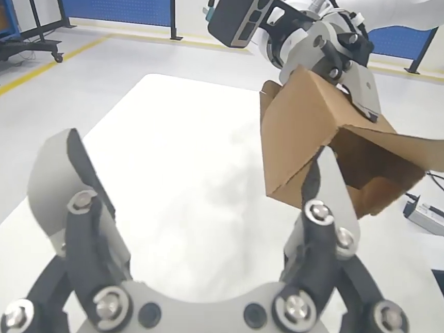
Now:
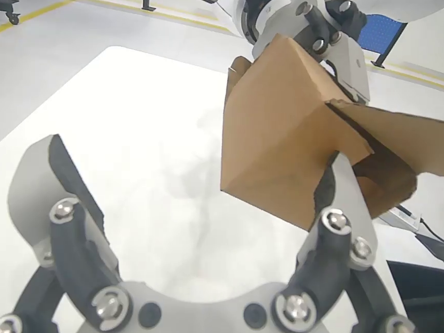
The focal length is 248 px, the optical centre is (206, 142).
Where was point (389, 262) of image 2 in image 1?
[434, 271]
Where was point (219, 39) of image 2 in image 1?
[245, 60]
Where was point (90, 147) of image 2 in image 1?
[137, 161]
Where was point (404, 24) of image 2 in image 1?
[433, 29]
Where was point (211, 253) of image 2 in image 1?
[250, 251]
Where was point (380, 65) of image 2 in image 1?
[415, 71]
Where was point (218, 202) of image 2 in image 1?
[253, 206]
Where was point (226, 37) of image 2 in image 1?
[251, 58]
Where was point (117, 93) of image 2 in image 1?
[157, 114]
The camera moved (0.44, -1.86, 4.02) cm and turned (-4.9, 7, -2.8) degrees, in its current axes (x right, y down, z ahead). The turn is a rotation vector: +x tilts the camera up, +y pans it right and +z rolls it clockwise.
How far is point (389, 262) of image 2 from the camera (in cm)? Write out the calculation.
Same point in image 1: (434, 271)
Lens distortion: too large to triangulate
Estimated depth: about 61.5 cm
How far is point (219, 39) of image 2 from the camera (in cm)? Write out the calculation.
Same point in image 1: (245, 60)
Lens distortion: small
With the camera's turn undone = (245, 60) rotated by (4.9, -7, 2.8) degrees = (220, 38)
Shift in x = 220 - 219 = 1 px, too small to triangulate
Estimated depth: about 261.9 cm
